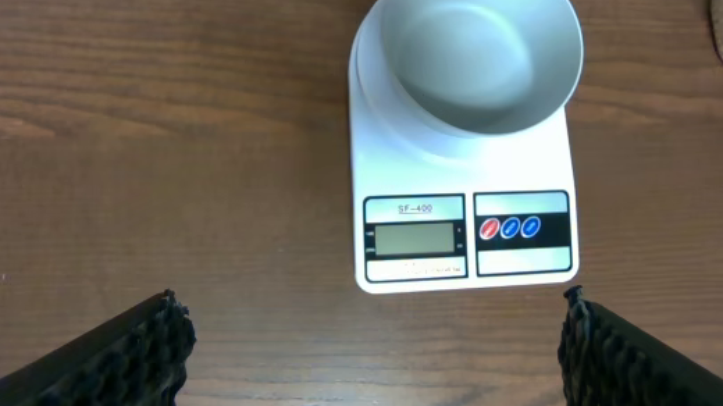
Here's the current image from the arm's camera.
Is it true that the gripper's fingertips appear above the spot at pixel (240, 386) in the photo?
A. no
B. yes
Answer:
B.
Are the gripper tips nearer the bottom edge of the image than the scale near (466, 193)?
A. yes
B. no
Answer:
A.
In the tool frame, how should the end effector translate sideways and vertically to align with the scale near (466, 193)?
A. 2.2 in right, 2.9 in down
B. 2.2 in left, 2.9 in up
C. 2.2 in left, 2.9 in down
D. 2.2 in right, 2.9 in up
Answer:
A.
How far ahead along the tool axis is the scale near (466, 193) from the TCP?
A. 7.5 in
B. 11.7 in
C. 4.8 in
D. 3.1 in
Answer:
A.
